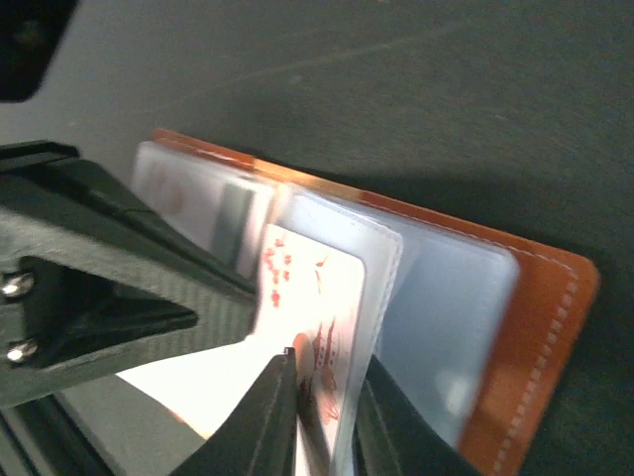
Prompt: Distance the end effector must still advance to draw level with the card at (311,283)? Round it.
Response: approx. 2 centimeters

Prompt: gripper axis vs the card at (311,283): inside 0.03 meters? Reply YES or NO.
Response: YES

